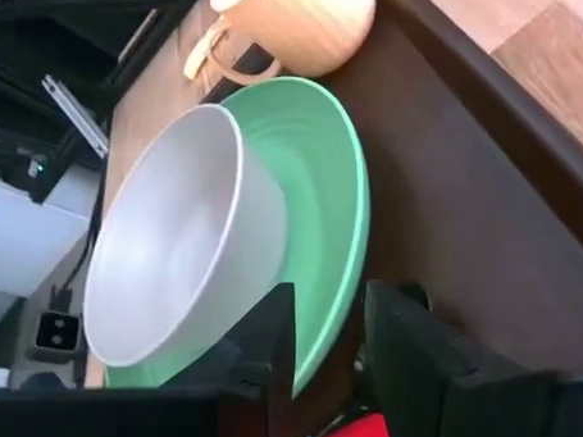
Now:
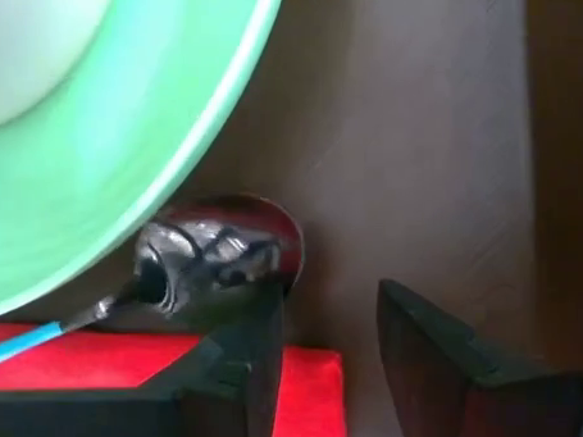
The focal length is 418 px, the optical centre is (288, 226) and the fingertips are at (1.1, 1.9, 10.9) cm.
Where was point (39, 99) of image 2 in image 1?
[273, 281]
